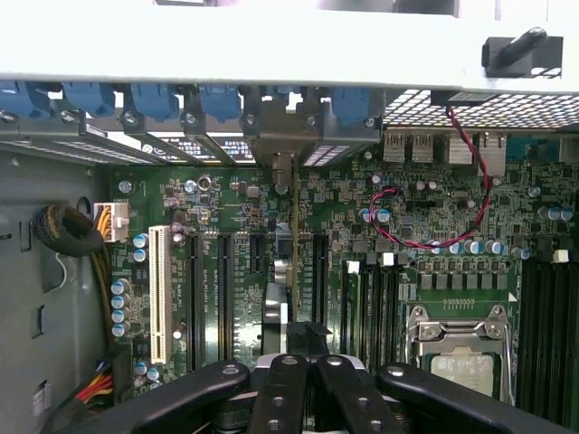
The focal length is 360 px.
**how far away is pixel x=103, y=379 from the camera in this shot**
20.6 centimetres

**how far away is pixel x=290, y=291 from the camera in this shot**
17.7 centimetres

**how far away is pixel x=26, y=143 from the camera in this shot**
13.4 centimetres

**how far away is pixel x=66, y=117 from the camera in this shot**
11.7 centimetres

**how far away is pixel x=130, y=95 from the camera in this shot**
11.6 centimetres

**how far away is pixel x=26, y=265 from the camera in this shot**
16.3 centimetres

